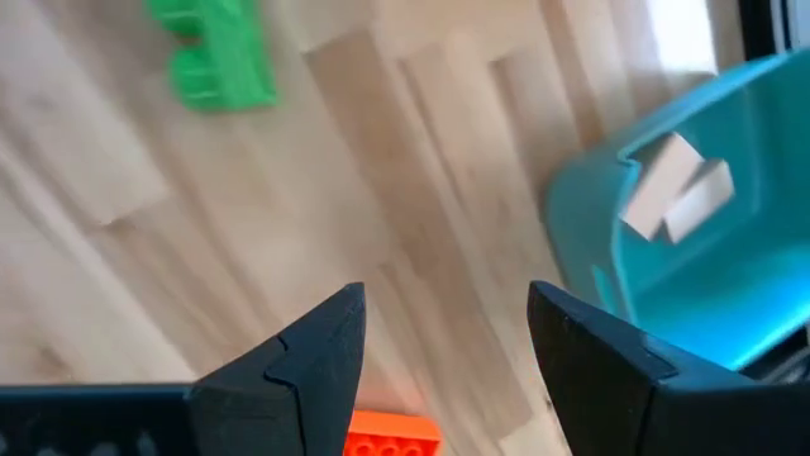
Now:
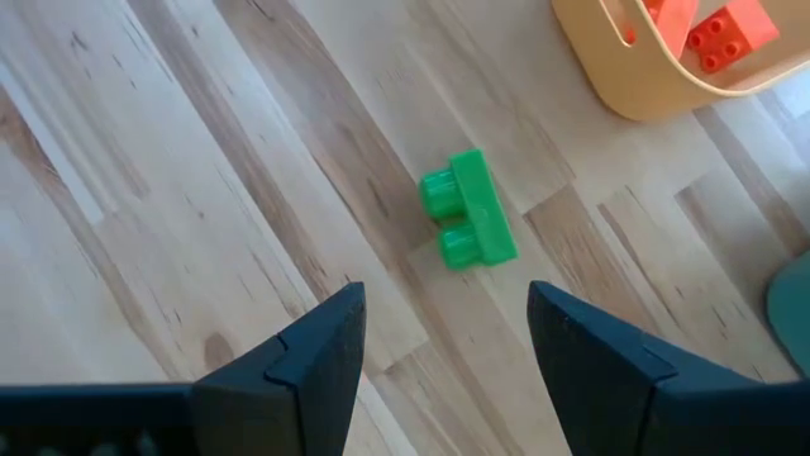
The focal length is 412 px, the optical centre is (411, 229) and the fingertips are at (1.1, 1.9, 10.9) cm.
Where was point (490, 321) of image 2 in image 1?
[252, 180]
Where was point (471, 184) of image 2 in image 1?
out of view
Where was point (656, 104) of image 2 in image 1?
out of view
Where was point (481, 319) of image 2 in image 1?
[238, 176]
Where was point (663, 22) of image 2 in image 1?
out of view
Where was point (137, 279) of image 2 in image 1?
out of view
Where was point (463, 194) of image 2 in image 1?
[198, 7]
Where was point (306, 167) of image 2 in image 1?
out of view
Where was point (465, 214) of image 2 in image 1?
[200, 34]
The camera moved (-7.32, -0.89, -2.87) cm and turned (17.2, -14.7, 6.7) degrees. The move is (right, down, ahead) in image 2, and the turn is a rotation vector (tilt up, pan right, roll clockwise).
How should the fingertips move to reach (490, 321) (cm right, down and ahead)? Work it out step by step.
Match in image 1: (252, 180)
Lens distortion: small
With the camera's turn undone = (252, 180) rotated by (-17.2, 14.7, -6.7) degrees = (367, 316)
Parallax in x = 367 - 490 = -123 px
Pixels from centre = 367 - 411 = -44 px
Depth = (focal length · move right - pixels from centre · move ahead) / parallax = (412 · (-7.32) - (-44) · (-2.87)) / (-123) = (-3015.84 - 126.28) / (-123) = -3142.12 / (-123) = 25.5 cm
Right of the camera = (x - centre x) · depth / focal length = (490 - 411) · 25.5 / 412 = 4.9 cm
Down from the camera = (y - centre y) · depth / focal length = (321 - 229) · 25.5 / 412 = 5.7 cm
From the fingertips = (right, down, depth) - fingertips = (4.9, 5.7, 25.5) - (1.1, 1.9, 10.9) = (3.8, 3.8, 14.6) cm
Is that point where the fingertips would close? no
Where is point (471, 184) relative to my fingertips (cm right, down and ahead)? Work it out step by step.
Match in image 1: out of view, so can't triangulate
Depth by eye ≈ 22.5 cm
Right of the camera = (x - centre x) · depth / focal length = (471 - 411) · 22.5 / 412 = 3.3 cm
Down from the camera = (y - centre y) · depth / focal length = (184 - 229) · 22.5 / 412 = -2.5 cm
From the fingertips = (right, down, depth) - fingertips = (3.3, -2.5, 22.5) - (1.1, 1.9, 10.9) = (2.2, -4.4, 11.6) cm
Is that point where the fingertips would close? no
